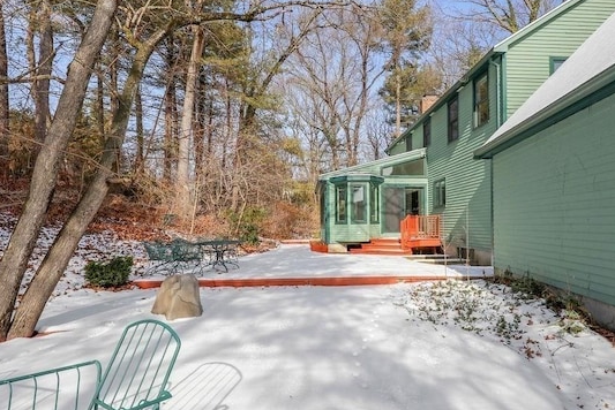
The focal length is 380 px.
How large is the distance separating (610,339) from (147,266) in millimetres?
10198

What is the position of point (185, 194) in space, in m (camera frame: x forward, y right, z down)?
(15.63, -4.92, -0.43)

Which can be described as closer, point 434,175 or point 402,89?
point 434,175

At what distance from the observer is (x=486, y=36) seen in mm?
21759

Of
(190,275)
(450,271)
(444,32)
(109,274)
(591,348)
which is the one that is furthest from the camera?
(444,32)

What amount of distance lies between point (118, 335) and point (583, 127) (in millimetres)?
7116

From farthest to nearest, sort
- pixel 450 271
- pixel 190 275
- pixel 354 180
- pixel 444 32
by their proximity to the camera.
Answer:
pixel 444 32 > pixel 354 180 > pixel 450 271 > pixel 190 275

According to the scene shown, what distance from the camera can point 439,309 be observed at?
5783 mm

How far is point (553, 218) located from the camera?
20.2 feet

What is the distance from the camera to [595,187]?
5.10 meters

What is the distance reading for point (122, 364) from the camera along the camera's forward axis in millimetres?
4118

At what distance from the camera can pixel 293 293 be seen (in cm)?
732

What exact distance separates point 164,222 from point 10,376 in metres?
12.3

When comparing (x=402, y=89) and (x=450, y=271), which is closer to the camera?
(x=450, y=271)

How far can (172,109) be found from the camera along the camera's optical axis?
17622mm

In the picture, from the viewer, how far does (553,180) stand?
6.19 metres

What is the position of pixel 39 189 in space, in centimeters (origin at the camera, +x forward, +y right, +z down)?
(509, -345, -20)

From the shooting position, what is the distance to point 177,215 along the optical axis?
1595cm

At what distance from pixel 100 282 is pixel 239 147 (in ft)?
31.0

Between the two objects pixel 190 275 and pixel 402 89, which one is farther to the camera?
pixel 402 89

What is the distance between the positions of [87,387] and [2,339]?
2.25 meters

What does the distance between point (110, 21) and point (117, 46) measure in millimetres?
3418

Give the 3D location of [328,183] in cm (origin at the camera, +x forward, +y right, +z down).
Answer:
(1517, 85, -84)
